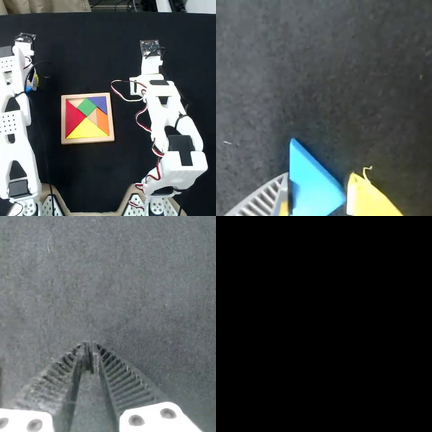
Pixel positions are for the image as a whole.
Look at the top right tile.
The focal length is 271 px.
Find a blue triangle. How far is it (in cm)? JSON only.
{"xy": [310, 191], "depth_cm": 10.9}
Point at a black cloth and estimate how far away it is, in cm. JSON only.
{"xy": [397, 90], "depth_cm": 9.7}
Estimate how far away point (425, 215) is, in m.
0.12
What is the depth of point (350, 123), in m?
0.10
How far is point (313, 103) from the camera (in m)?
0.10
